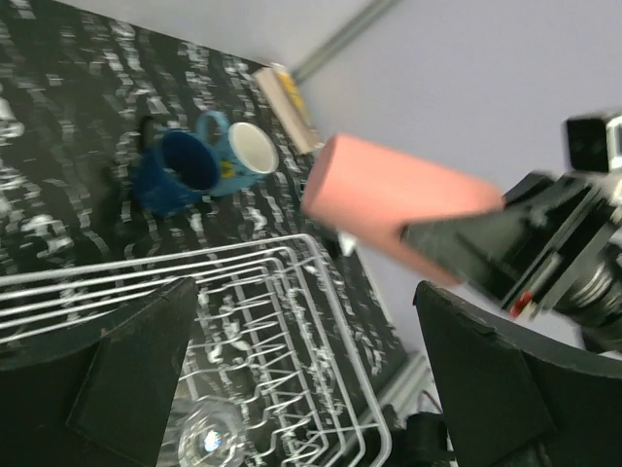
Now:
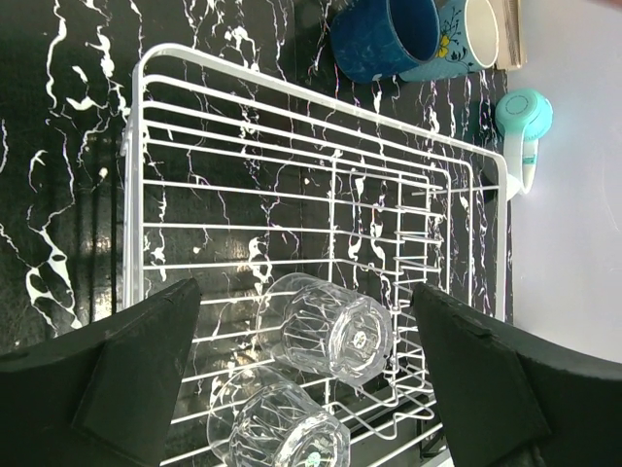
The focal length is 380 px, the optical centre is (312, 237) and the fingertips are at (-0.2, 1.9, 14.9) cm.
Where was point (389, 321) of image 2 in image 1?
[239, 416]
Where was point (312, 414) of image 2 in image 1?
out of view
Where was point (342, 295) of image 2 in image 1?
[185, 408]
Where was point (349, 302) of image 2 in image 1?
[189, 414]
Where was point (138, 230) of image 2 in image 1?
out of view
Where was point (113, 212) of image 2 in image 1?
out of view
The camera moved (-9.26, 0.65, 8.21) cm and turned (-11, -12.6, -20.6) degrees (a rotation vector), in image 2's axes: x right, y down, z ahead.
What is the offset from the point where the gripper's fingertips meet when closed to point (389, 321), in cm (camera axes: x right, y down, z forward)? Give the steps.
Match in image 1: (239, 416)
Lens distortion: small
With the camera's turn undone = (239, 416) rotated by (11, 12.6, 20.6) degrees = (283, 312)
Disparity in x = 283 − 389 = -106 px
Pixels from centre = 283 − 312 = -29 px
Depth = (focal length × move right − pixels from centre × move ahead) ÷ disparity = (380 × (-9.26) − (-29) × 8.21) ÷ (-106) = (-3518.8 − (-238.09)) ÷ (-106) = -3280.71 ÷ (-106) = 31.0 cm
Right of the camera = (x − centre x) × depth ÷ focal length = (389 − 312) × 31.0 ÷ 380 = 6.3 cm
Down from the camera = (y − centre y) × depth ÷ focal length = (321 − 237) × 31.0 ÷ 380 = 6.9 cm
From the fingertips = (right, down, depth) − fingertips = (6.3, 6.9, 31.0) − (-0.2, 1.9, 14.9) = (6.5, 5.0, 16.1) cm
If I closed now, would that point be between the fingertips? no
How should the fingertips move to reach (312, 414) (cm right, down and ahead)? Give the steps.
Match in image 1: out of view, so can't triangulate
Estimated depth ≈ 26.6 cm
Right of the camera = (x − centre x) × depth ÷ focal length = (312 − 312) × 26.6 ÷ 380 = 0.0 cm
Down from the camera = (y − centre y) × depth ÷ focal length = (414 − 237) × 26.6 ÷ 380 = 12.4 cm
From the fingertips = (right, down, depth) − fingertips = (0.0, 12.4, 26.6) − (-0.2, 1.9, 14.9) = (0.2, 10.5, 11.7) cm
If I closed now, would that point be between the fingertips? no
